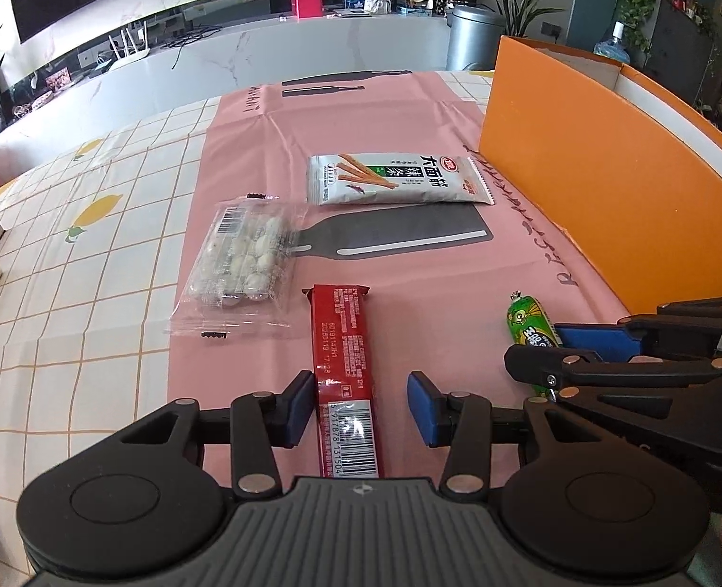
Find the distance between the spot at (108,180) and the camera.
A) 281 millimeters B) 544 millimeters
A
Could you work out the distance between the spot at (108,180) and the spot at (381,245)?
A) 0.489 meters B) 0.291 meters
B
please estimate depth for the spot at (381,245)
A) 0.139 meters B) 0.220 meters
B
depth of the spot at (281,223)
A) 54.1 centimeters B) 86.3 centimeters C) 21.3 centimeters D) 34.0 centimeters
C
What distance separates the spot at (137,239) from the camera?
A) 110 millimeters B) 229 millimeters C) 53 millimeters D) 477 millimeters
B
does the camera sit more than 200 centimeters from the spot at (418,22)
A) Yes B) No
B
